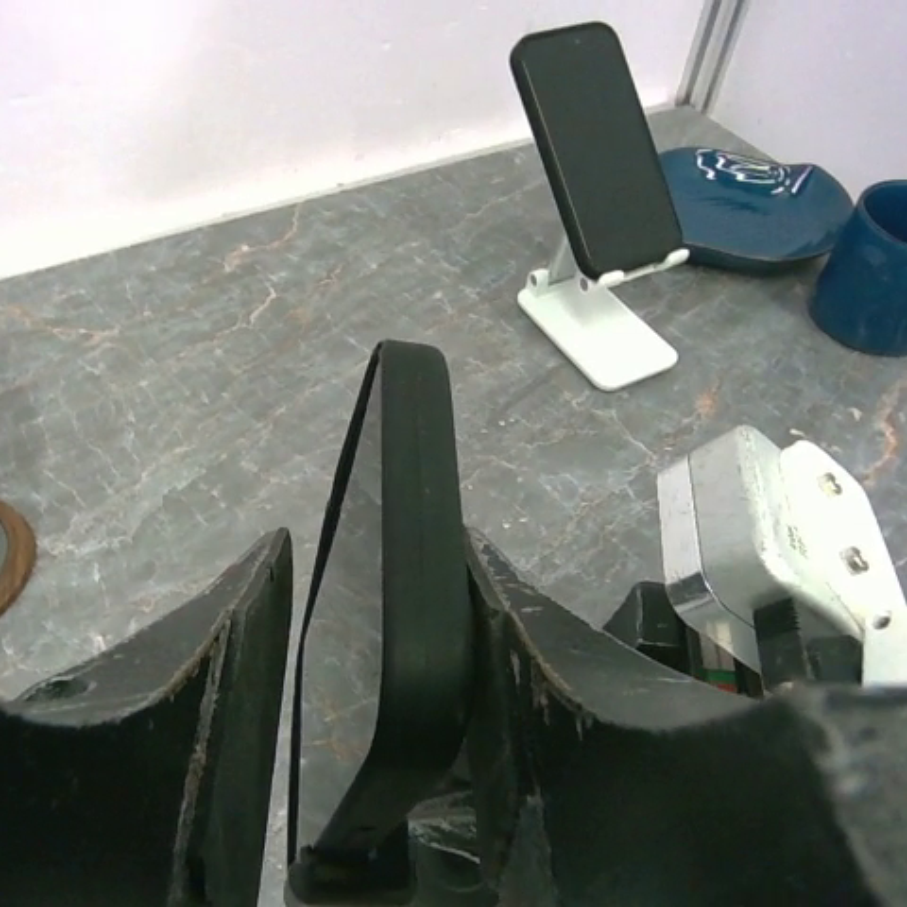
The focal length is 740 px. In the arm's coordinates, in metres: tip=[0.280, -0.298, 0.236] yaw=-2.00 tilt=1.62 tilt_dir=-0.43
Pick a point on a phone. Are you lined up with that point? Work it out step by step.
Phone: pixel (573, 80)
Going straight down, the gripper lands at: (372, 549)
Error right in the image ~ 0.118 m
Error up in the image ~ 0.374 m
Image right, in the arm's axes = (cos(yaw), sin(yaw)) = (cos(-2.00), sin(-2.00)) = (-0.416, -0.909)
Image up, in the arm's axes = (-sin(yaw), cos(yaw)) = (0.909, -0.416)
Move = error right * image right + error up * image up = 0.118 * (-0.416, -0.909) + 0.374 * (0.909, -0.416) = (0.291, -0.263) m
Goal = tip + move = (0.280, -0.298) + (0.291, -0.263) = (0.571, -0.561) m
Distance to move = sqrt(0.291**2 + (-0.263)**2) = 0.392 m
Lined up (within 0.02 m)? 0.392 >= 0.02, so no
